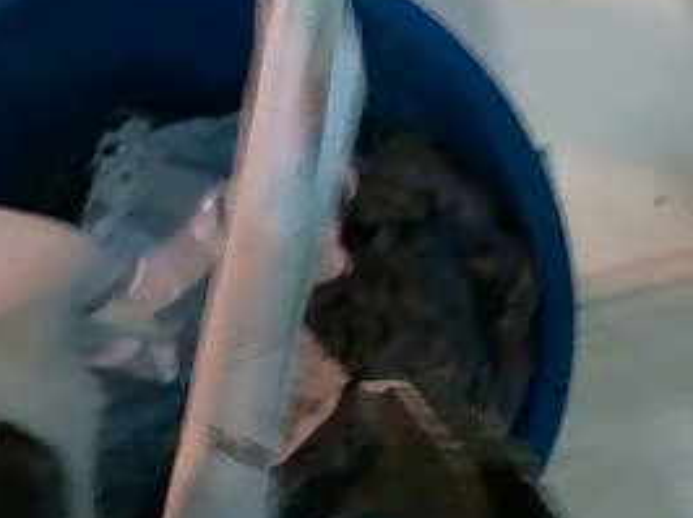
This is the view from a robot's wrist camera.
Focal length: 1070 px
How far is point 321,368 from me, looking through this camera?
43.0 cm
Could you work out the distance between point 410,144 and point 37,53?
18.4 cm
point 623,235 further than 40 cm from cam
yes
what is distance of point 501,191 to the camera
43.2 cm
What is the depth value of point 618,259?
69.8 cm
